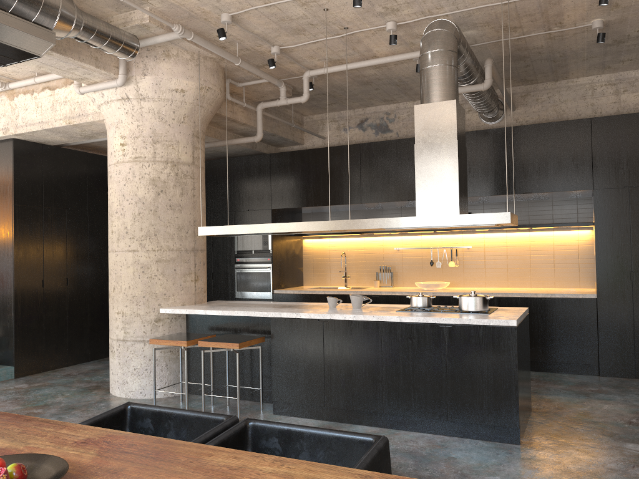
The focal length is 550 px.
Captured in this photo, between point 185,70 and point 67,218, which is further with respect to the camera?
point 67,218

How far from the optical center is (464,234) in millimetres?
8101

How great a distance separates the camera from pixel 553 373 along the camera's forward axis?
261 inches

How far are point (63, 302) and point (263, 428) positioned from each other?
6.05 m

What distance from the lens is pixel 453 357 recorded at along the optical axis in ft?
14.5

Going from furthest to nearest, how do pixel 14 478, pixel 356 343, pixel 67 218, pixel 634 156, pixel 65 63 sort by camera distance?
pixel 67 218 → pixel 634 156 → pixel 65 63 → pixel 356 343 → pixel 14 478

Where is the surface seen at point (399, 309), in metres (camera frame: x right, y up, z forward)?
(0.75, -0.65, 5.21)

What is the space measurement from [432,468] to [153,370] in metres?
2.84

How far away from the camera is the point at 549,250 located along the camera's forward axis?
24.9 feet

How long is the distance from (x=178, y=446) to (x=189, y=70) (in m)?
4.62

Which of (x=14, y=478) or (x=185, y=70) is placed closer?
(x=14, y=478)

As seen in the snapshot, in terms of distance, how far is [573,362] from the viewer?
654cm

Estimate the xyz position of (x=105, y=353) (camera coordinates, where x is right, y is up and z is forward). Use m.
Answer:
(-3.17, -1.70, 8.21)

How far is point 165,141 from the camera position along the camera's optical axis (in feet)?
19.4

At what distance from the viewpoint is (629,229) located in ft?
20.7

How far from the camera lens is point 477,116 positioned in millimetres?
8059

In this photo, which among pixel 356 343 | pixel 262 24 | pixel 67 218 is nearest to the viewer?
pixel 356 343

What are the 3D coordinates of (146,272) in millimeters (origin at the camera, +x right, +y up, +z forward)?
(-1827, -346, 5840)

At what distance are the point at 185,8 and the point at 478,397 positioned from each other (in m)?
4.29

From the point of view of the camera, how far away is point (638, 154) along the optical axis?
6279mm

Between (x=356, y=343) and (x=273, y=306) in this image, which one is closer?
(x=356, y=343)

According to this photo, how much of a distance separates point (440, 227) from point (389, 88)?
3.65m

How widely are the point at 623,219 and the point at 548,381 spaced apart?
2042 millimetres
